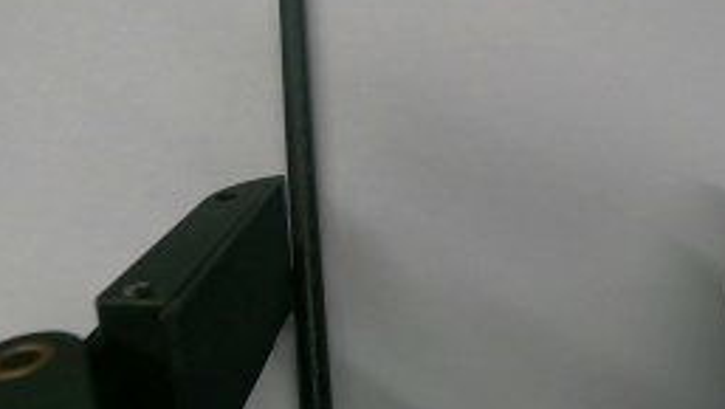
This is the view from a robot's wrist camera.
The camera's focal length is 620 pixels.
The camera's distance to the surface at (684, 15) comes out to 4.7 inches.
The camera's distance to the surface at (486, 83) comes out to 4.8 inches.
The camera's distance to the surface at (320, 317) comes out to 4.4 inches.
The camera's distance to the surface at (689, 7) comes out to 4.8 inches.
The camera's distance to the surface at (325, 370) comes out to 4.3 inches.
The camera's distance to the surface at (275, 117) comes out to 4.9 inches.
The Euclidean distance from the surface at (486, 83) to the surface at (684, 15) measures 1.8 inches.
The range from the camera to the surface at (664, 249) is 4.3 inches.
